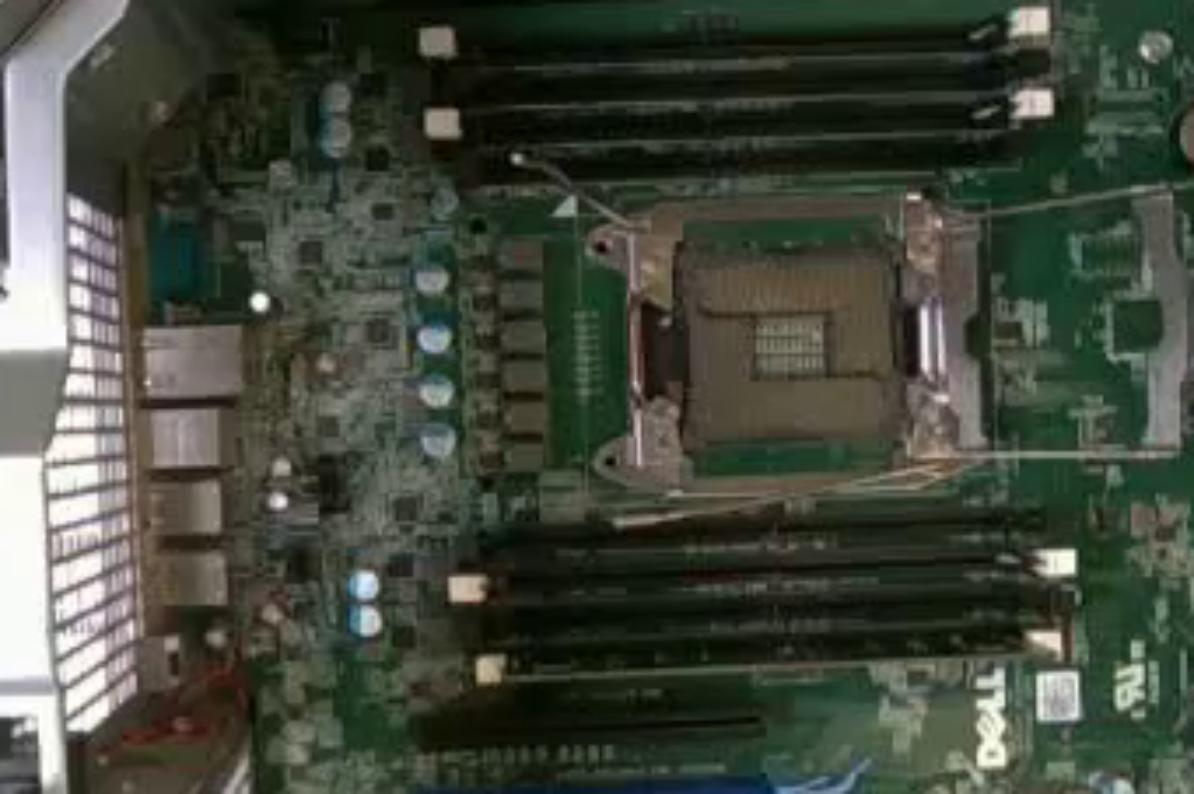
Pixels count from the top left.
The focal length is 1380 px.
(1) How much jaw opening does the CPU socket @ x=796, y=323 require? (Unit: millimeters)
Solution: 83
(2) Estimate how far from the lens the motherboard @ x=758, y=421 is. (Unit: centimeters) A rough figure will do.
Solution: 35
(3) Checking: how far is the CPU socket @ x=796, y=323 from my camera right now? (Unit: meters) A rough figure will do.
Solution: 0.35
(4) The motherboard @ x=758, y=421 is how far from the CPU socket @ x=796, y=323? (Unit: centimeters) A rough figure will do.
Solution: 3
